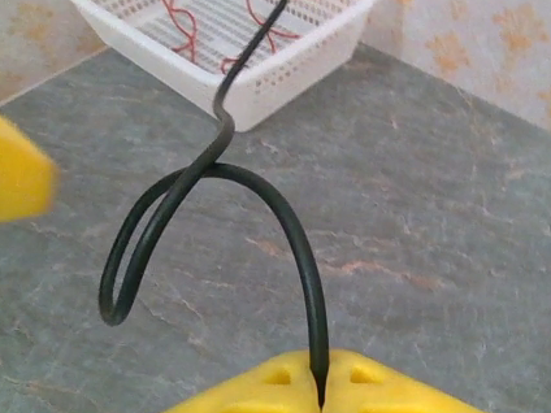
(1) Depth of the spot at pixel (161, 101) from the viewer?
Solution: 602 mm.
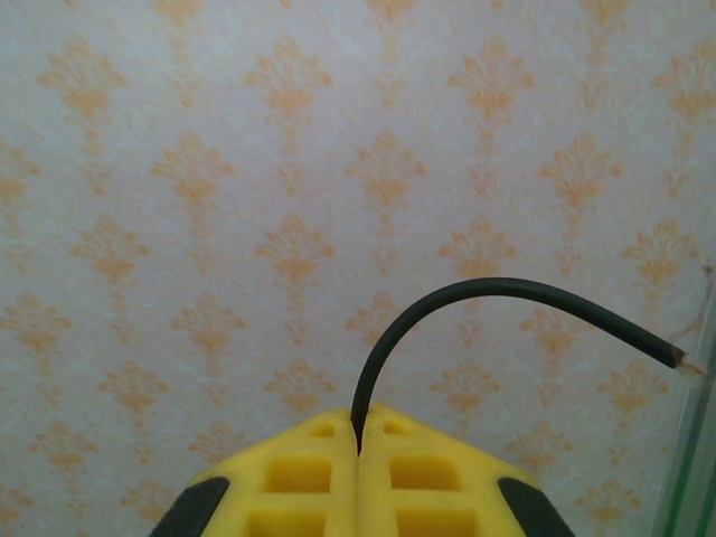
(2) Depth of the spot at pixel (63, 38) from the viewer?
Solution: 295 mm.
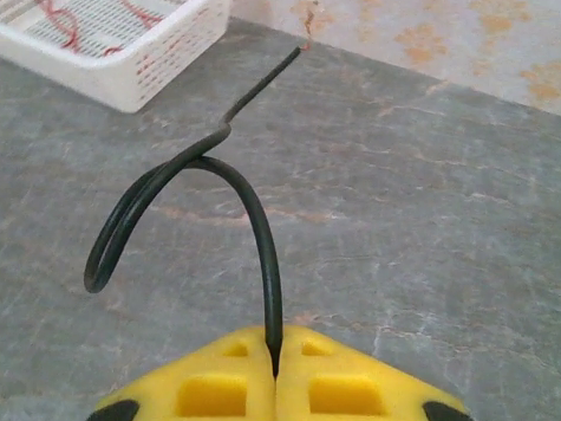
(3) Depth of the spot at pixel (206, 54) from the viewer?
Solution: 588 mm.
